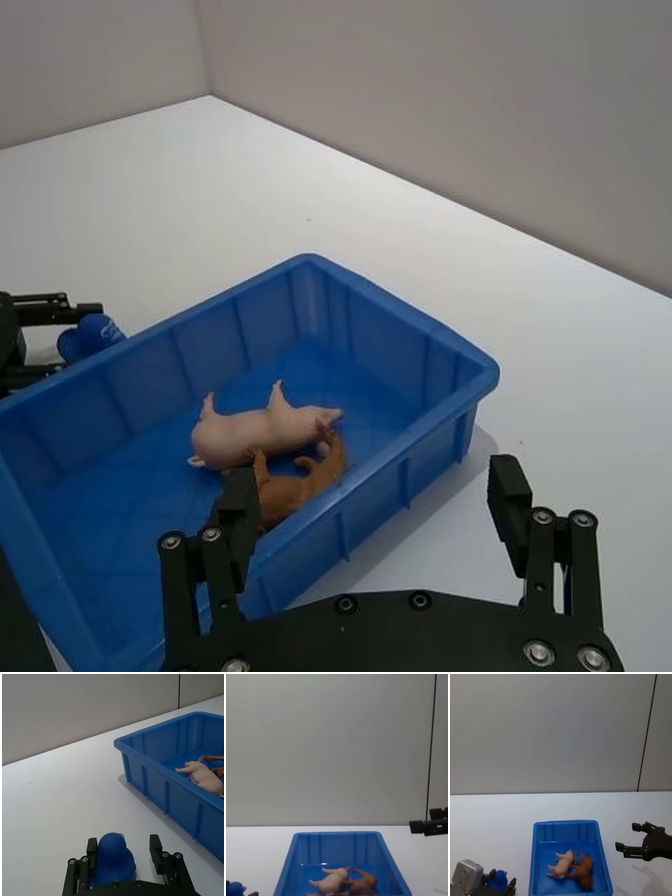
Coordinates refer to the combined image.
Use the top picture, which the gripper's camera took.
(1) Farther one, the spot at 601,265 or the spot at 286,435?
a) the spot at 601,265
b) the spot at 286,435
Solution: a) the spot at 601,265
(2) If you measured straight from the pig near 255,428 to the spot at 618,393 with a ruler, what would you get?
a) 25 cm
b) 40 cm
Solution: a) 25 cm
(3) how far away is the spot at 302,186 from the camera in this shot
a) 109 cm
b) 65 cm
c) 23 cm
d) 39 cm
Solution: b) 65 cm
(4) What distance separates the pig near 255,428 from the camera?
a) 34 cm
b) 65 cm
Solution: a) 34 cm
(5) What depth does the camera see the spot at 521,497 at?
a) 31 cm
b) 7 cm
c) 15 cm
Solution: c) 15 cm
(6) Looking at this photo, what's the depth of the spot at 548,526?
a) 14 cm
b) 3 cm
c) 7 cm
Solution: a) 14 cm
